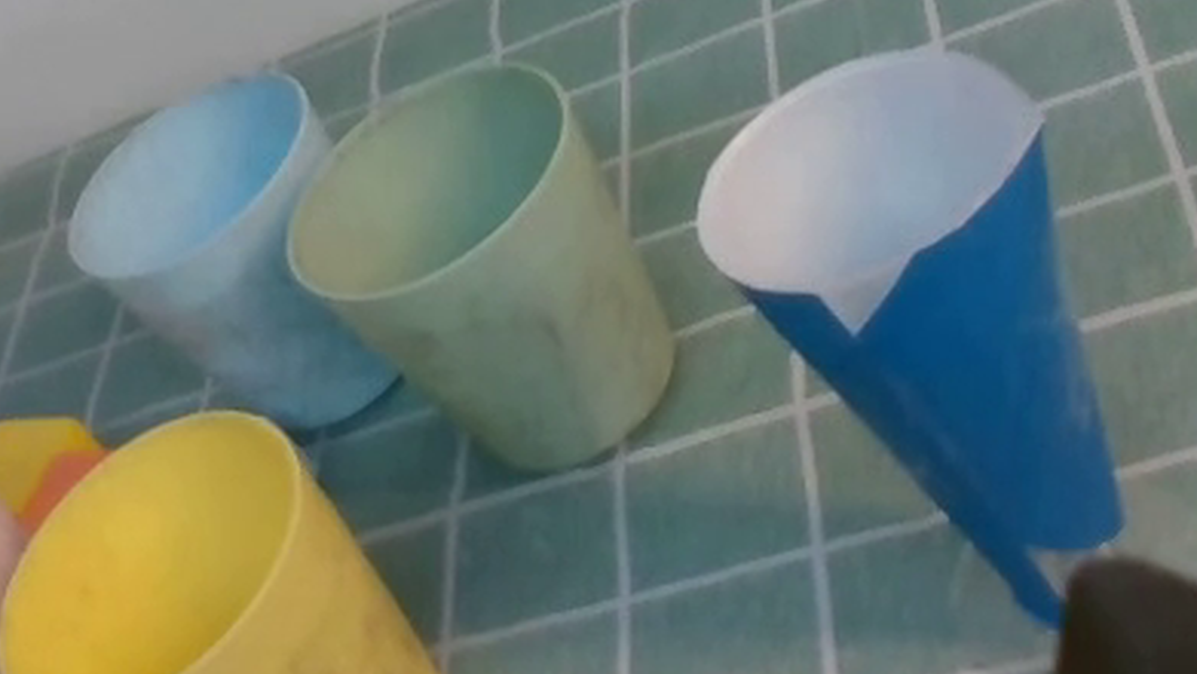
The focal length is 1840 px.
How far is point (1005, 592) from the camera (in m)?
0.397
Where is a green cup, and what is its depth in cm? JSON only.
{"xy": [537, 338], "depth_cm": 44.3}
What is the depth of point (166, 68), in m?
0.724
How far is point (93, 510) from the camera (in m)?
0.432
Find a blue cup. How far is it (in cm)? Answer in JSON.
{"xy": [877, 209], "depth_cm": 34.1}
